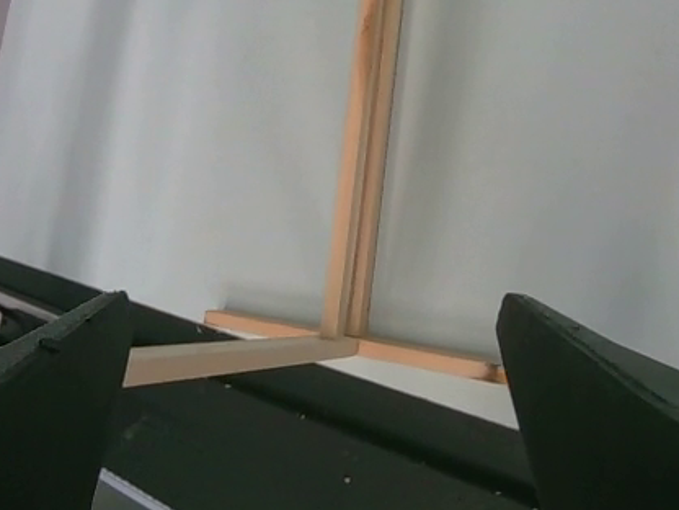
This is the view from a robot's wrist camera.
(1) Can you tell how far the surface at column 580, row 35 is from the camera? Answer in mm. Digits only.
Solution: 402
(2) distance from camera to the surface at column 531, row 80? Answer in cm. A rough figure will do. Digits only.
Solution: 42
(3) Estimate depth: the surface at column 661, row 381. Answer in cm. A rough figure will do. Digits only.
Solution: 9
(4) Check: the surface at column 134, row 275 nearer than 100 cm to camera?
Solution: Yes
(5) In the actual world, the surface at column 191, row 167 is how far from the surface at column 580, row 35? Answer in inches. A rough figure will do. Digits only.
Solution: 14
